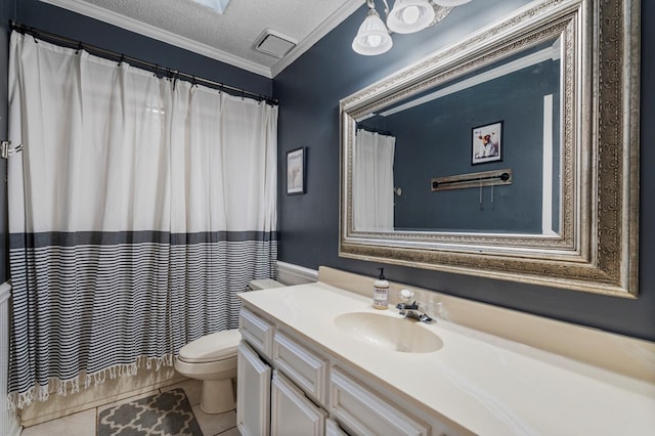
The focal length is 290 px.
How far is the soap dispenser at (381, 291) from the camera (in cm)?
130.3
